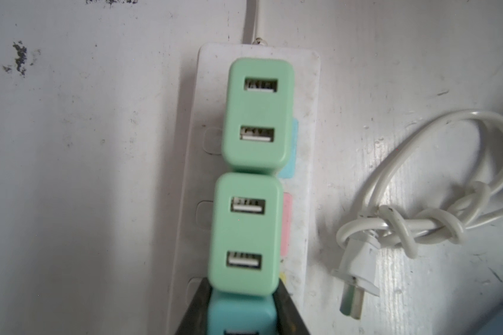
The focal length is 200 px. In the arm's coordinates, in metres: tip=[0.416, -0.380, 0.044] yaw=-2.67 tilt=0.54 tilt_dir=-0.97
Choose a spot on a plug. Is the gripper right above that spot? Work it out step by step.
Plug: pixel (357, 268)
Going straight down, the gripper lands at: (238, 287)
Offset right in the image ≈ 0.060 m
Offset up in the image ≈ 0.004 m
Image right, in the arm's axes = (cos(yaw), sin(yaw)) = (cos(-2.67), sin(-2.67)) = (-0.891, -0.454)
Image up, in the arm's axes = (-sin(yaw), cos(yaw)) = (0.454, -0.891)
Move = offset right × image right + offset up × image up = 0.060 × (-0.891, -0.454) + 0.004 × (0.454, -0.891) = (-0.052, -0.031) m
New position = tip + move = (0.416, -0.380) + (-0.052, -0.031) = (0.364, -0.411) m
Distance to move = √((-0.052)² + (-0.031)²) = 0.061 m
Lined up (within 0.02 m)? 0.061 ≥ 0.02, so no
